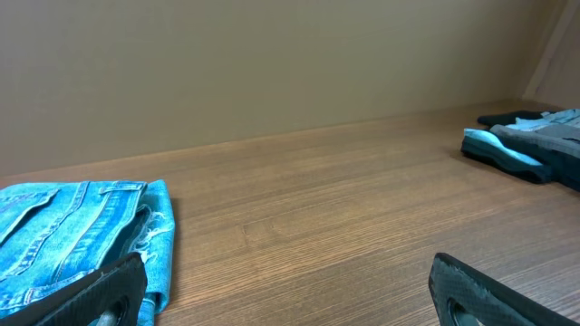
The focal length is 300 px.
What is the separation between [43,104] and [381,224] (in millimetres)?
563

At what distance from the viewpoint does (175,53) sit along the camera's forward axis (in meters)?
0.513

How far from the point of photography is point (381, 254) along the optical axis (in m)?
0.340

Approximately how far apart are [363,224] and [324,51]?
38.4cm

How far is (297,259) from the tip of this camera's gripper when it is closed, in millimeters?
250

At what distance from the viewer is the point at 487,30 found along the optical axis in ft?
2.405

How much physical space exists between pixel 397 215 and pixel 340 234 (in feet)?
0.301

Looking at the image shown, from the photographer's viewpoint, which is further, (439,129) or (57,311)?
(439,129)

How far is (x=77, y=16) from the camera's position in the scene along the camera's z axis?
443 mm

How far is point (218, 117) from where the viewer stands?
1.947ft

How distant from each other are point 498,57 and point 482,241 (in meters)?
0.666

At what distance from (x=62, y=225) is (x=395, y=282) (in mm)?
353

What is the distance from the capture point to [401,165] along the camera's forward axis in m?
0.528

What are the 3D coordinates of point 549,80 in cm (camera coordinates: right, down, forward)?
(74.2, -24.1, 83.5)

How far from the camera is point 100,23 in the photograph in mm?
456

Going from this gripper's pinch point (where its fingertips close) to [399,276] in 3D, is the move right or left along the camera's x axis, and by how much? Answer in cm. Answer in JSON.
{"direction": "right", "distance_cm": 11.7}

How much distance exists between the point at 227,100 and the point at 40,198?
1.101ft

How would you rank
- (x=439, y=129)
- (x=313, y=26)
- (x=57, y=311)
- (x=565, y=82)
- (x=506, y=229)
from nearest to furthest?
(x=57, y=311) → (x=506, y=229) → (x=313, y=26) → (x=439, y=129) → (x=565, y=82)

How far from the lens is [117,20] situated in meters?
0.462

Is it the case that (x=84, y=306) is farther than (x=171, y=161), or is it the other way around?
(x=171, y=161)

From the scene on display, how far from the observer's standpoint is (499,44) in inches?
30.32

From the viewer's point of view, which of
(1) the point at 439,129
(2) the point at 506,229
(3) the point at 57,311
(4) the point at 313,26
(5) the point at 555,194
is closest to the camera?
(3) the point at 57,311

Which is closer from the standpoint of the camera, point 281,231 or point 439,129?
point 281,231

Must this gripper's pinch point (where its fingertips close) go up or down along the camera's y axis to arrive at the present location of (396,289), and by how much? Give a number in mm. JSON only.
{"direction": "down", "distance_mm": 94}

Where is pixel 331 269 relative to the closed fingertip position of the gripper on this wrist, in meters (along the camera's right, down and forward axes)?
(0.045, 0.082, 0.226)

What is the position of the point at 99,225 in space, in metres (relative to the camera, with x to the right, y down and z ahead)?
(-0.200, 0.065, 0.305)

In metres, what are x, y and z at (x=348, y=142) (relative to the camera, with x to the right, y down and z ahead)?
(0.120, -0.045, 0.616)
